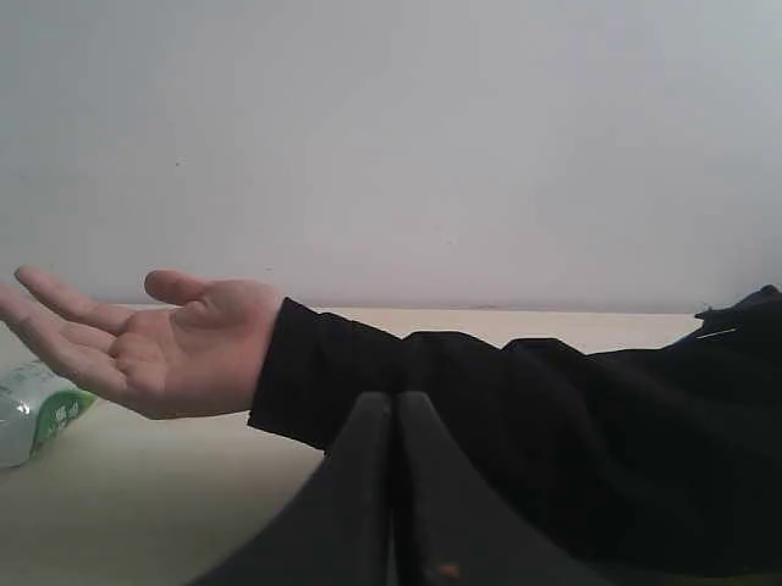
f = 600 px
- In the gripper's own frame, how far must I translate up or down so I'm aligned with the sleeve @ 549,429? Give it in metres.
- Down 0.109 metres.
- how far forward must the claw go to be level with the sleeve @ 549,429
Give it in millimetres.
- Around 156 millimetres.
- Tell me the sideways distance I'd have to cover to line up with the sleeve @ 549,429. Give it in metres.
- Right 0.081 metres.
